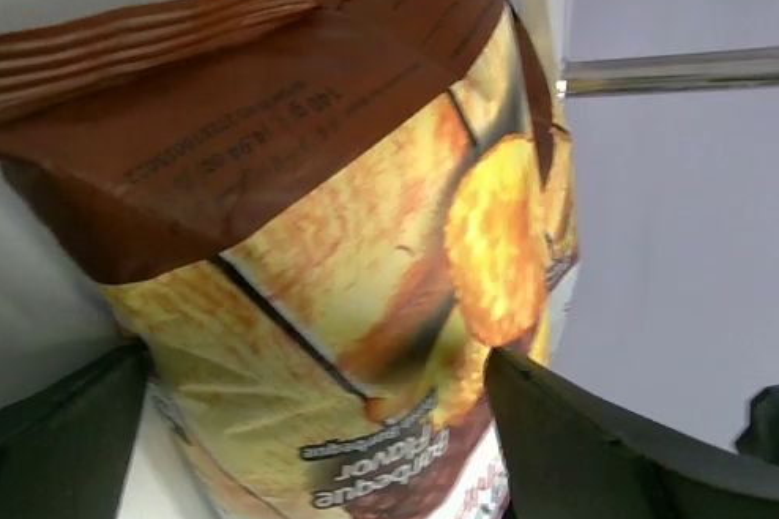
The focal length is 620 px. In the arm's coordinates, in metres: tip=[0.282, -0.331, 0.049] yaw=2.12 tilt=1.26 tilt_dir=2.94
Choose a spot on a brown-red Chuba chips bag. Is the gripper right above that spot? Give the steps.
Brown-red Chuba chips bag: pixel (339, 267)
Going straight down, the gripper lands at: (319, 367)
Error right in the image ~ -0.031 m (measured parallel to the ground, though from here the point appears right of the landing spot)
Error up in the image ~ 0.026 m
Image right, in the arm's axes = (cos(yaw), sin(yaw)) = (cos(2.12), sin(2.12)) = (-0.522, 0.853)
Image up, in the arm's axes = (-sin(yaw), cos(yaw)) = (-0.853, -0.522)
Move = error right * image right + error up * image up = -0.031 * (-0.522, 0.853) + 0.026 * (-0.853, -0.522) = (-0.006, -0.040) m
New position = tip + move = (0.282, -0.331) + (-0.006, -0.040) = (0.276, -0.371) m
Distance to move = sqrt((-0.006)**2 + (-0.040)**2) = 0.040 m
Lined up (within 0.02 m)? 0.040 >= 0.02, so no
